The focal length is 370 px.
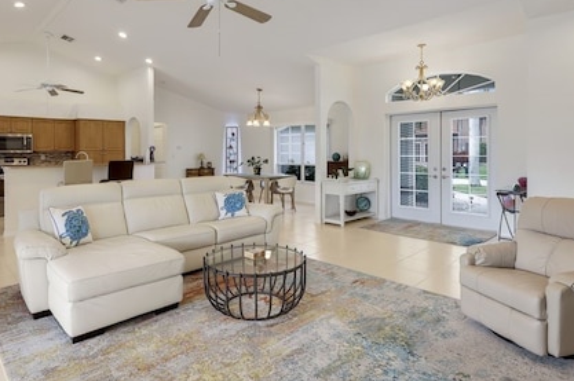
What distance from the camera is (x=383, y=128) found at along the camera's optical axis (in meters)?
6.91

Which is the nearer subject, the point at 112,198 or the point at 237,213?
the point at 112,198

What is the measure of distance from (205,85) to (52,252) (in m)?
6.53

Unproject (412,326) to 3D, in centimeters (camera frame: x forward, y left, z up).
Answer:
(299, -93, -101)

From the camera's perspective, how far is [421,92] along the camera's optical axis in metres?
5.67

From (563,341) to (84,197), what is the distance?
13.1 ft

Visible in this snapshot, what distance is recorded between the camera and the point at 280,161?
1009 cm

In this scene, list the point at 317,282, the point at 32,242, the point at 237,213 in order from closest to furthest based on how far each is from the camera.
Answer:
the point at 32,242, the point at 317,282, the point at 237,213

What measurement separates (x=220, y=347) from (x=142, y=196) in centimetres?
215

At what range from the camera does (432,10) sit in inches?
172

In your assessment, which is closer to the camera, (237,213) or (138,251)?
(138,251)

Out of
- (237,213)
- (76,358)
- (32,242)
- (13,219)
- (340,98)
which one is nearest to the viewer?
(76,358)

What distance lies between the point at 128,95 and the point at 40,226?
237 inches

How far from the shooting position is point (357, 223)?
22.2 feet

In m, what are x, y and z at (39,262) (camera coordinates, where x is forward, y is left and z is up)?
(2.92, 1.98, -0.56)

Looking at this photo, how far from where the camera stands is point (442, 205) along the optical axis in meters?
6.63

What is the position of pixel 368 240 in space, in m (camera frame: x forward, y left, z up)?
(5.62, -1.17, -0.69)

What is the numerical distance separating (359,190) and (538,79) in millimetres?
3111

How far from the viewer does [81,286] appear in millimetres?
2570

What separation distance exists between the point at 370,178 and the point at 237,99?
423 cm

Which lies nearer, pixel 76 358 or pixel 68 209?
pixel 76 358

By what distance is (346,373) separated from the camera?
2397 mm

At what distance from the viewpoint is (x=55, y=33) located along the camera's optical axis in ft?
22.0
